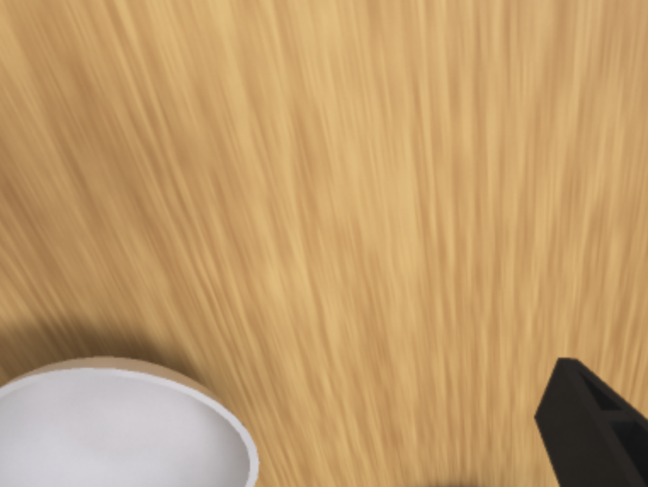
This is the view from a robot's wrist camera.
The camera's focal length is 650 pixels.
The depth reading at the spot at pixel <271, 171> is 18 cm.
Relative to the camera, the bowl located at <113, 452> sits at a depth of 24 cm.
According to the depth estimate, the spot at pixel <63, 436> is 23 cm from the camera.
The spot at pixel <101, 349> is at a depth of 21 cm.
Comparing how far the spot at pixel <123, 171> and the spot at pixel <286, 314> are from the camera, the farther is the spot at pixel <286, 314>.
